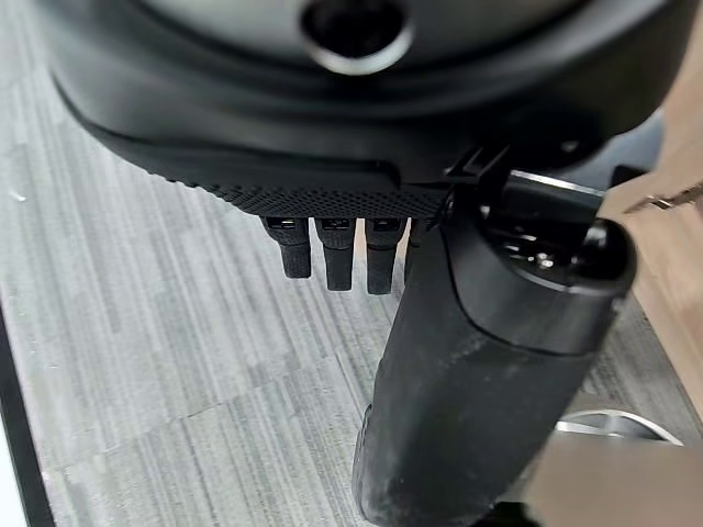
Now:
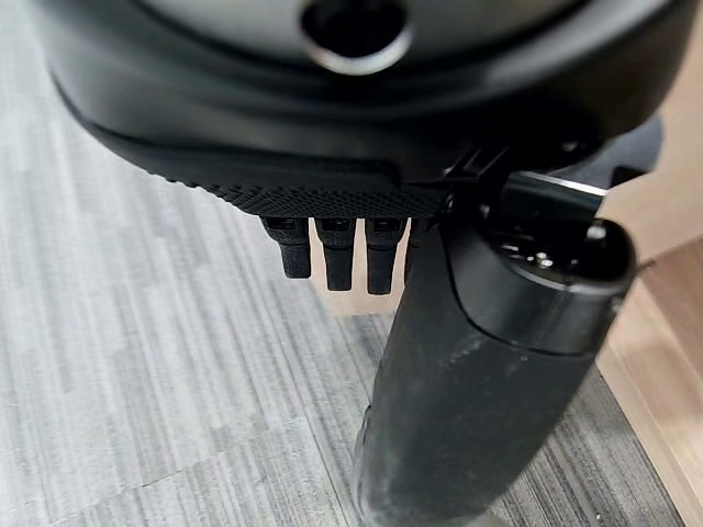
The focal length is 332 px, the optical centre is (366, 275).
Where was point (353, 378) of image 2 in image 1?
[381, 320]
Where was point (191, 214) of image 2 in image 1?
hidden
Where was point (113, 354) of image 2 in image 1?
[155, 297]
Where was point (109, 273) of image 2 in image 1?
[145, 222]
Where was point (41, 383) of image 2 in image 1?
[92, 324]
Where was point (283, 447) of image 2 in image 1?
[315, 384]
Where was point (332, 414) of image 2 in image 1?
[360, 354]
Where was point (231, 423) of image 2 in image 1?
[265, 361]
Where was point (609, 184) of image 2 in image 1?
on the gripper
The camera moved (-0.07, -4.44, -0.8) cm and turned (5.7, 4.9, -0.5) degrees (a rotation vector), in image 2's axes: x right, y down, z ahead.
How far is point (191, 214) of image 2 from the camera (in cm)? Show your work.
Same point in image 1: hidden, so can't triangulate
Depth by eye ≈ 71.0 cm
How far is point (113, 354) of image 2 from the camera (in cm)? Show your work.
Same point in image 1: (155, 297)
Lens distortion: small
Without the rotation = (155, 297) rotated by (-5.7, -4.9, 0.5) degrees = (109, 331)
Disparity in y = 331 - 354 = -23 px
Pixels from centre = 331 - 275 = 56 px
Depth = (focal length × move down - pixels from centre × move ahead) / disparity = (332 × (-4.44) - 56 × (-0.8)) / (-23) = (-1474.08 - (-44.8)) / (-23) = -1429.28 / (-23) = 62.1 cm
